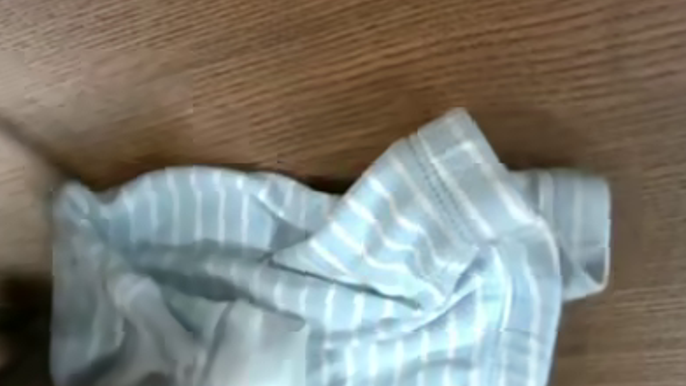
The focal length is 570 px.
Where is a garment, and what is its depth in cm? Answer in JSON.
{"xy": [276, 306], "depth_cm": 22.0}
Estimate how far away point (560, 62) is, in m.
0.191
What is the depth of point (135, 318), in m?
0.227
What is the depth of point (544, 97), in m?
0.196
